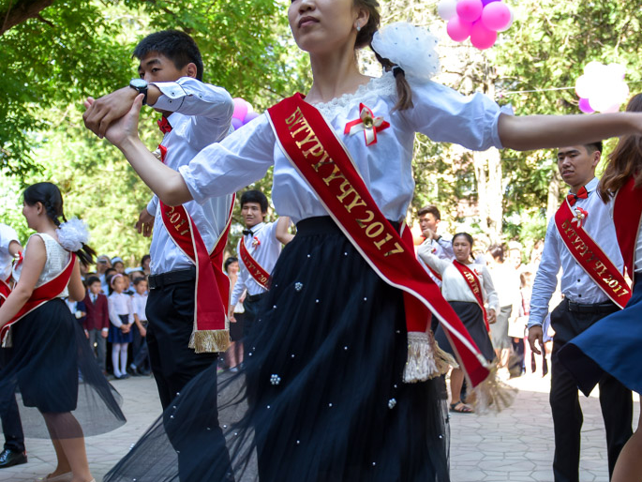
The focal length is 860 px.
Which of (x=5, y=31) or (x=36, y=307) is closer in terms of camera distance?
(x=36, y=307)

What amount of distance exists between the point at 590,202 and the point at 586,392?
3.06 feet

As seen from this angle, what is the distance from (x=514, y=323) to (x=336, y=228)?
434 inches

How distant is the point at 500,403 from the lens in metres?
2.21

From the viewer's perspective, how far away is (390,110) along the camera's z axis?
220 cm

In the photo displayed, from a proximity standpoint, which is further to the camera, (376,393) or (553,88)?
(553,88)

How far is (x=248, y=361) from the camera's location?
2.23m

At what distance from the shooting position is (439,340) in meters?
2.25

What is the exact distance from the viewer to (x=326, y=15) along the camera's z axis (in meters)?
2.27

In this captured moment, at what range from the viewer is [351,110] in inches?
87.4

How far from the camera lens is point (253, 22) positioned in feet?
44.2

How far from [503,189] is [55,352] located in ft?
56.2

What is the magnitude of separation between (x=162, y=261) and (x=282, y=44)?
14.6 meters

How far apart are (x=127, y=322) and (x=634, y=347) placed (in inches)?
426

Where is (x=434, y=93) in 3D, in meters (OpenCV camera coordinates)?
(0.29, -0.37, 2.18)

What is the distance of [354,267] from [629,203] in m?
1.74

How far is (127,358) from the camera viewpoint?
13984 millimetres

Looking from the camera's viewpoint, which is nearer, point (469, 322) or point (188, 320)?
point (188, 320)

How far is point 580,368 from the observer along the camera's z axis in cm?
368

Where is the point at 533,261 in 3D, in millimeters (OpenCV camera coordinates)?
(3510, 332, 14059)

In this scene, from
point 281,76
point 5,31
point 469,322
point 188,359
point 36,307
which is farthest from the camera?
point 281,76

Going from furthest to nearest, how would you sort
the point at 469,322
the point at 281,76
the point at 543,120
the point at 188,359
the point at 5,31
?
the point at 281,76
the point at 5,31
the point at 469,322
the point at 188,359
the point at 543,120

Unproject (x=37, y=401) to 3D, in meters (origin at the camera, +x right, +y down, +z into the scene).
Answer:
(-1.55, 0.88, 4.77)
